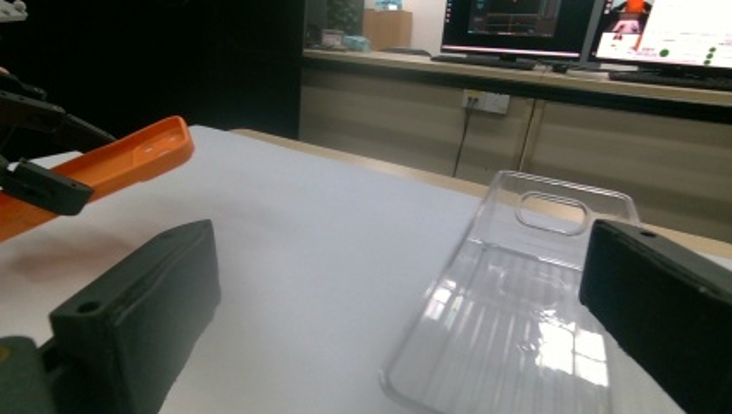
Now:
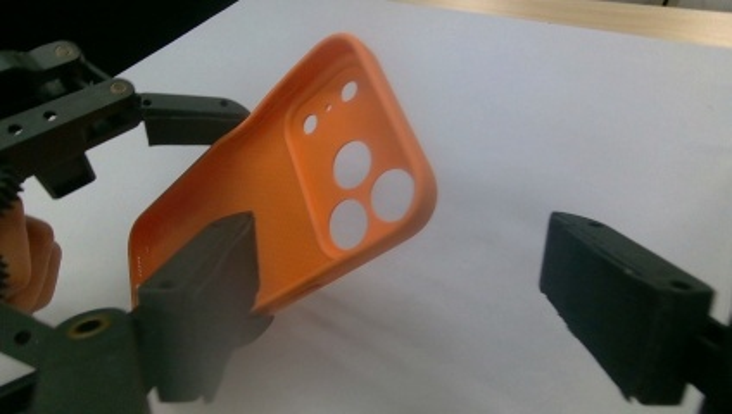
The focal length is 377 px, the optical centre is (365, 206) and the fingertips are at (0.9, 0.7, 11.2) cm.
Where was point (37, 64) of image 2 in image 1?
[22, 86]
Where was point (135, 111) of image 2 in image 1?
[58, 121]
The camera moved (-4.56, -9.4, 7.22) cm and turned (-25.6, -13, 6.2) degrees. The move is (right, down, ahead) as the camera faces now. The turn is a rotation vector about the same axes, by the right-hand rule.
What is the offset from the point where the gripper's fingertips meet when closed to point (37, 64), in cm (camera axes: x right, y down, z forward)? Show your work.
In image 1: (22, 86)
Lens distortion: small
Without the rotation = (22, 86) rotated by (25.6, 13, -6.2) degrees = (77, -58)
Disparity in y = -58 − 64 = -122 px
Pixels from centre = -58 − 206 = -264 px
Depth = (focal length × move down − pixels from centre × move ahead) / disparity = (377 × (-9.4) − (-264) × 7.22) / (-122) = (-3543.8 − (-1906.08)) / (-122) = -1637.72 / (-122) = 13.4 cm
Right of the camera ≈ -11.8 cm
Down from the camera ≈ -5.1 cm
Offset = (right, down, depth) − fingertips = (-11.8, -5.1, 13.4) − (0.9, 0.7, 11.2) = (-12.7, -5.8, 2.2) cm
If I closed now, would that point be between the fingertips? no
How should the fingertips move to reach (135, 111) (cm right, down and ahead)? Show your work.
In image 1: (58, 121)
Lens distortion: small
Without the rotation = (58, 121) rotated by (25.6, 13, -6.2) degrees = (122, -24)
Disparity in y = -24 − 111 = -135 px
Pixels from centre = -24 − 206 = -230 px
Depth = (focal length × move down − pixels from centre × move ahead) / disparity = (377 × (-9.4) − (-230) × 7.22) / (-135) = (-3543.8 − (-1660.6)) / (-135) = -1883.2 / (-135) = 13.9 cm
Right of the camera = (x − centre x) × depth / focal length = (135 − 365) × 13.9 / 377 = -8.5 cm
Down from the camera = (y − centre y) × depth / focal length = (111 − 206) × 13.9 / 377 = -3.5 cm
Offset = (right, down, depth) − fingertips = (-8.5, -3.5, 13.9) − (0.9, 0.7, 11.2) = (-9.4, -4.2, 2.7) cm
If I closed now, would that point be between the fingertips? no
